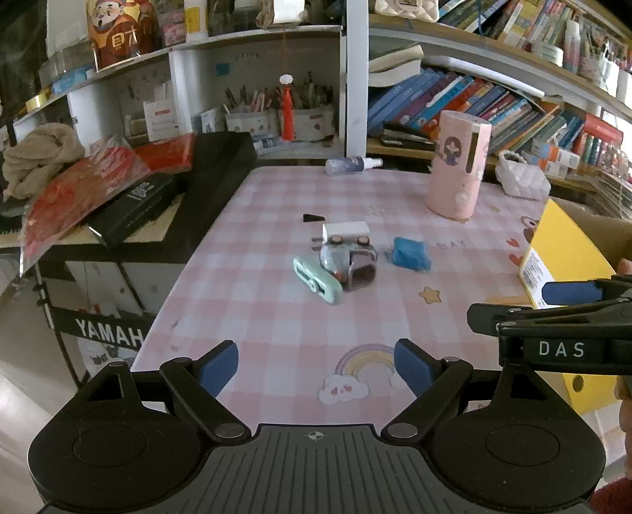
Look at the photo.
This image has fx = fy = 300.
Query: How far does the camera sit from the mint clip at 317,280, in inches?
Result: 12.0
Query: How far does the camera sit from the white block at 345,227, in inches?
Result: 13.4
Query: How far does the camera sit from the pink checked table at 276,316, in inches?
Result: 11.7
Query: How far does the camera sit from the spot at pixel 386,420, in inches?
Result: 8.3
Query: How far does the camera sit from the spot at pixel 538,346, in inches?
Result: 3.7
